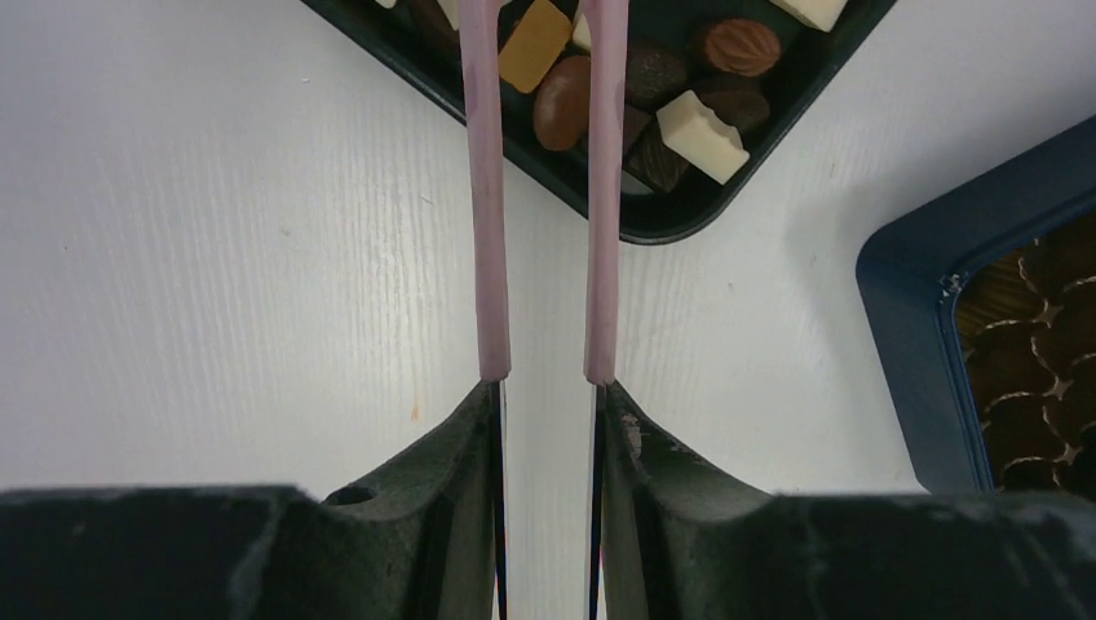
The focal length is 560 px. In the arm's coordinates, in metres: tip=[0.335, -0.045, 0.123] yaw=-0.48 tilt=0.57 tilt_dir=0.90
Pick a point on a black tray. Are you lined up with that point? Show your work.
Black tray: pixel (663, 218)
Going straight down, the gripper lands at: (522, 274)
Gap right in the picture ≈ 0.060 m
Gap up in the picture ≈ 0.027 m
Picture right, in the arm's axes = (cos(yaw), sin(yaw)) = (cos(-0.48), sin(-0.48)) = (0.887, -0.462)
Picture up, in the arm's axes = (-sin(yaw), cos(yaw)) = (0.462, 0.887)
Move = gap right × picture right + gap up × picture up = 0.060 × (0.887, -0.462) + 0.027 × (0.462, 0.887) = (0.066, -0.004) m
Target = tip + move = (0.335, -0.045) + (0.066, -0.004) = (0.401, -0.049) m
Distance to move = √(0.066² + (-0.004)²) = 0.066 m
Lined up (within 0.02 m)? 0.066 ≥ 0.02, so no
